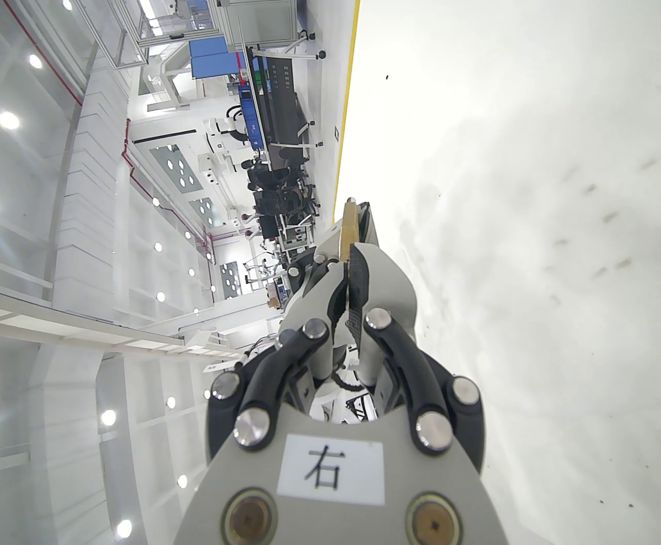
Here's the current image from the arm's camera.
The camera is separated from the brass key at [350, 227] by 0.16 meters.
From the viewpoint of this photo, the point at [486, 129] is 0.17 meters away.
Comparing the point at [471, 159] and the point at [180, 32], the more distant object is the point at [180, 32].
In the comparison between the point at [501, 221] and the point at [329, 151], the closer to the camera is the point at [501, 221].
